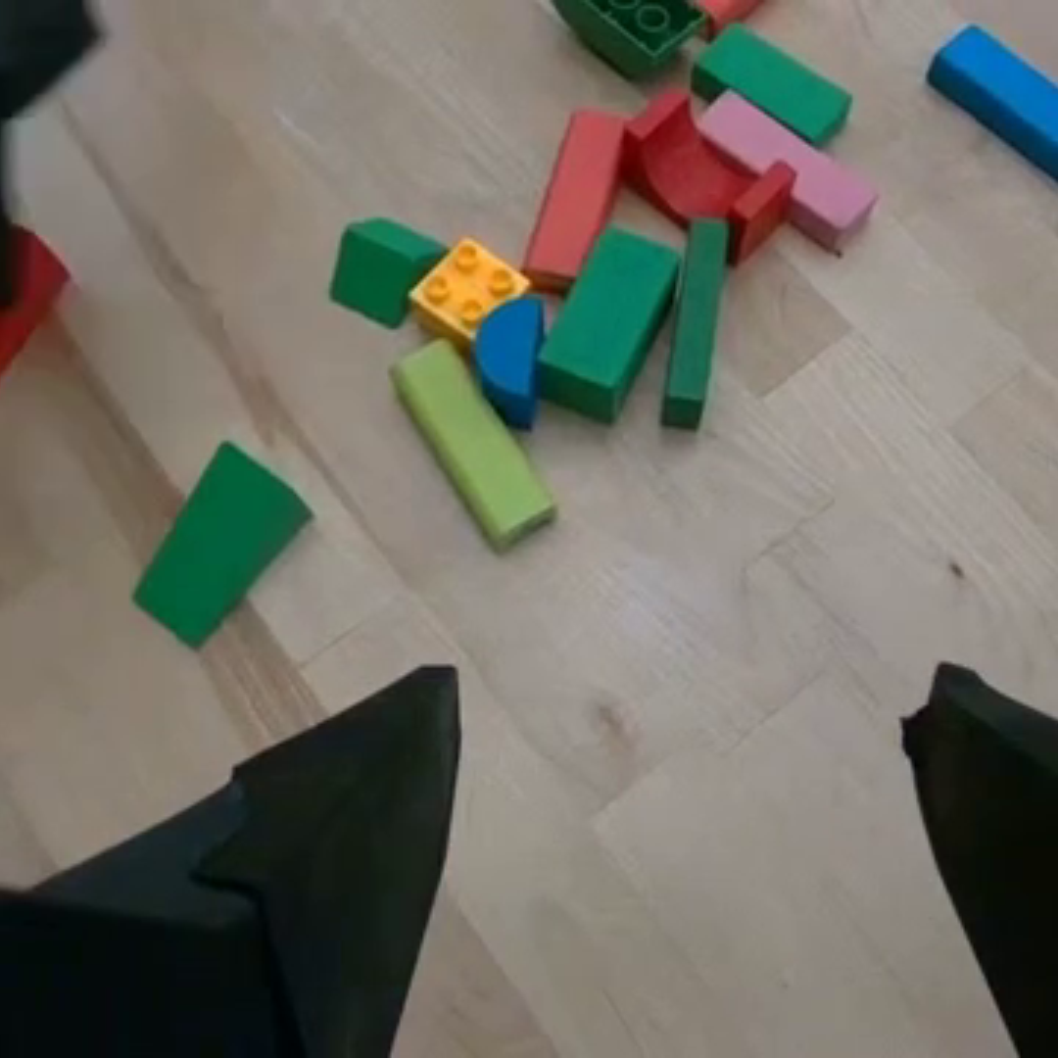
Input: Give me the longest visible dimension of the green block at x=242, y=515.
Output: The maximum extent of the green block at x=242, y=515 is roughly 6.2 cm.
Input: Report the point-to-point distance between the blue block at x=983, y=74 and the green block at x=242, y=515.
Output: Taking depth into account, the blue block at x=983, y=74 and the green block at x=242, y=515 are 33.4 cm apart.
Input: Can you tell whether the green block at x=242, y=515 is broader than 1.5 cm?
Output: yep
